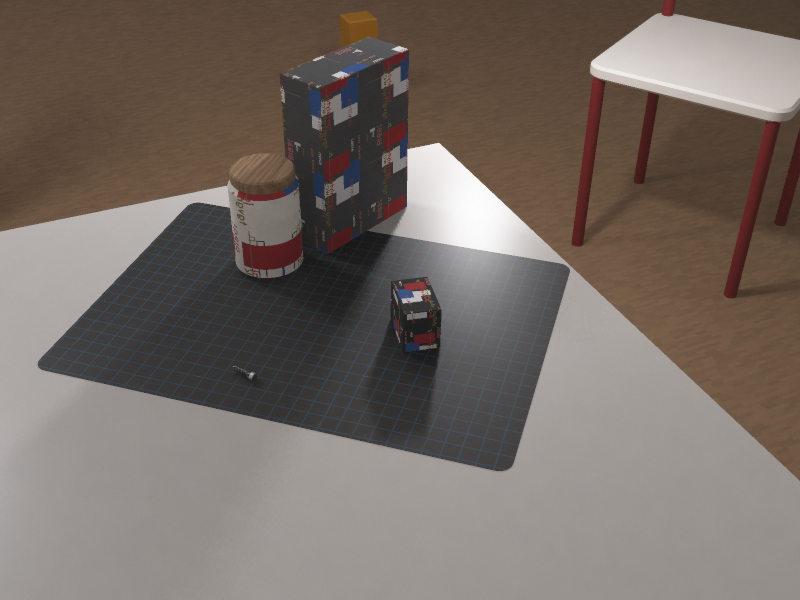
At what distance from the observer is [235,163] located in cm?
109.5

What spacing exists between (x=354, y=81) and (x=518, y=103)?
2.024 m

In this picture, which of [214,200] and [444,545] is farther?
[214,200]

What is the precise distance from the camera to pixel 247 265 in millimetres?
1124

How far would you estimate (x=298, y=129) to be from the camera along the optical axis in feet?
3.635

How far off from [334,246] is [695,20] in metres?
1.519

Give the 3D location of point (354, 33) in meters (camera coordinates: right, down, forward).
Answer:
(-0.134, -0.786, 2.876)

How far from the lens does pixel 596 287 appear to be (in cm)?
222.8

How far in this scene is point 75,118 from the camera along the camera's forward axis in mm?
2928

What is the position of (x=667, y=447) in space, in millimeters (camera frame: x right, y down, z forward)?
(251, 138, 915)

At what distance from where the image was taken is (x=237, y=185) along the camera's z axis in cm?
107.0

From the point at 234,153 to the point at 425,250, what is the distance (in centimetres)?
167.8

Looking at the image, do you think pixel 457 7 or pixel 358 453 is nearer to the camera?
pixel 358 453

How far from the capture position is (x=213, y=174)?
2650mm

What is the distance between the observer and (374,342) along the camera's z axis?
1040 mm

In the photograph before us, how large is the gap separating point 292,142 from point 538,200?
1.506 meters

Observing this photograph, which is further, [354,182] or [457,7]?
[457,7]
